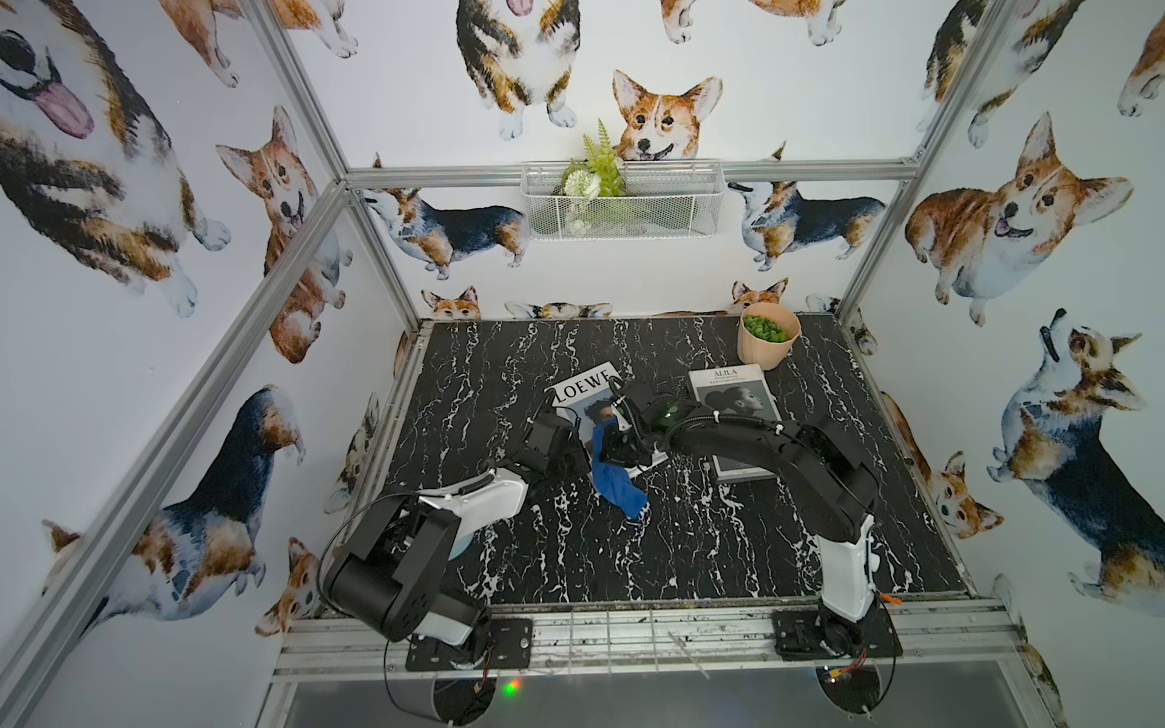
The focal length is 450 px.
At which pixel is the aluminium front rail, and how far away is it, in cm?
(959, 631), 77.6 cm
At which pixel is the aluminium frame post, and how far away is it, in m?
(914, 167), 0.936 m
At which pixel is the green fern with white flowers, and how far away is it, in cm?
(599, 175), 83.2 cm
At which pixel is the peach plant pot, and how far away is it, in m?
(767, 332), 1.057 m
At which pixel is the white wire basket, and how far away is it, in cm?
(661, 198), 85.5 cm
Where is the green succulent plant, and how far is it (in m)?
(765, 328), 1.062 m
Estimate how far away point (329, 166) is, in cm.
89.7
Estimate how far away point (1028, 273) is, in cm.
73.7
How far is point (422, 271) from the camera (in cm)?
114.4
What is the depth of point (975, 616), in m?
0.785
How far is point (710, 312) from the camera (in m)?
1.293
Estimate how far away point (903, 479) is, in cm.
94.2
